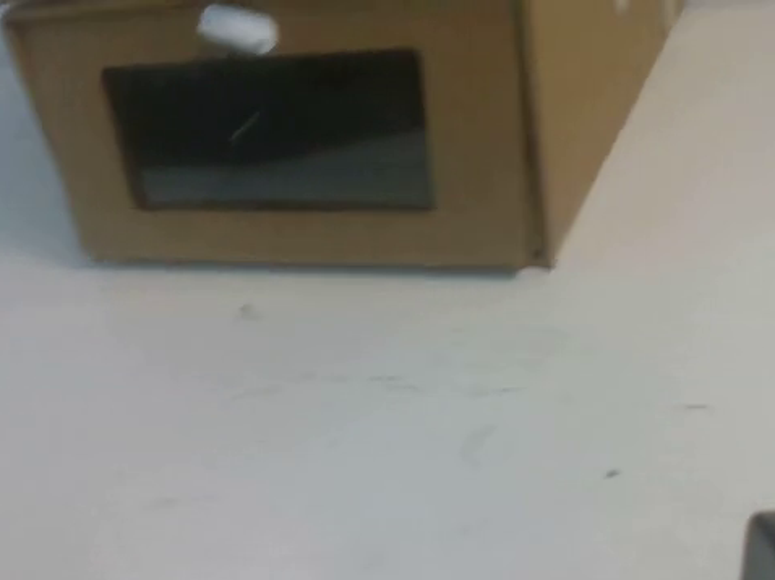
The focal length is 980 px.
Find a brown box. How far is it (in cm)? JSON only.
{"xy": [427, 133], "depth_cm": 43.9}
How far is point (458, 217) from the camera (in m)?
0.457
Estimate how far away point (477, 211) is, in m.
0.451
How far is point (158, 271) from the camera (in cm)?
54.9
